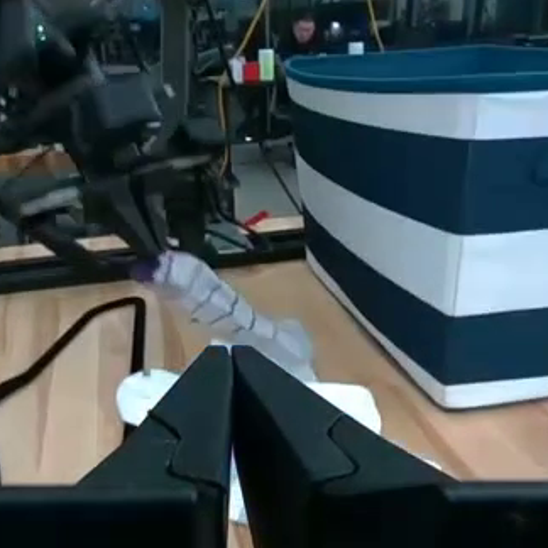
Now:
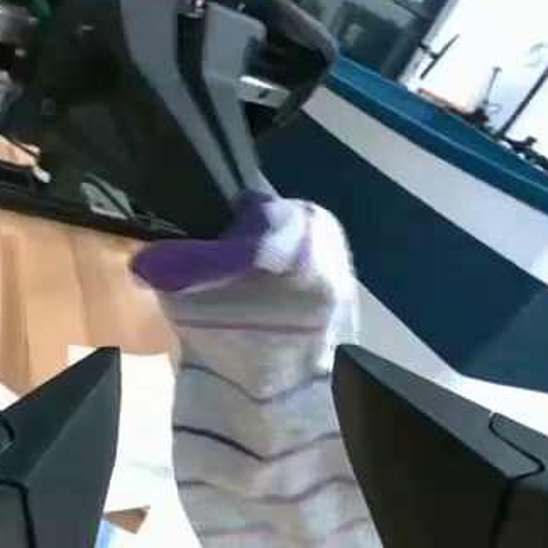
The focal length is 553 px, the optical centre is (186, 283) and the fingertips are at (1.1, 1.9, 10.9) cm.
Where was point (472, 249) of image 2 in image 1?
[412, 141]
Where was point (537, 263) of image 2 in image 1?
[457, 128]
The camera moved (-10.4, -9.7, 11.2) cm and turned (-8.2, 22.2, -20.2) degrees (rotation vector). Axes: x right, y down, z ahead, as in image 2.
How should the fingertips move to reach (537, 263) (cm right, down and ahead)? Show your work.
Match in image 1: (457, 128)
Lens distortion: small
Corrected for the turn = (457, 128) rotated by (8.2, -22.2, 20.2) degrees = (278, 125)
Shift in x = 278 - 537 = -259 px
Pixels from centre = 278 - 186 = 92 px
Depth = (focal length * move right - pixels from centre * move ahead) / shift = (553 * (-10.4) - 92 * 11.2) / (-259) = (-5751.2 - 1030.4) / (-259) = -6781.6 / (-259) = 26.2 cm
Right of the camera: about 16.8 cm
Down from the camera: about -1.0 cm
From the fingertips = (right, down, depth) - fingertips = (16.8, -1.0, 26.2) - (1.1, 1.9, 10.9) = (15.7, -2.9, 15.3) cm
Between the fingers? no
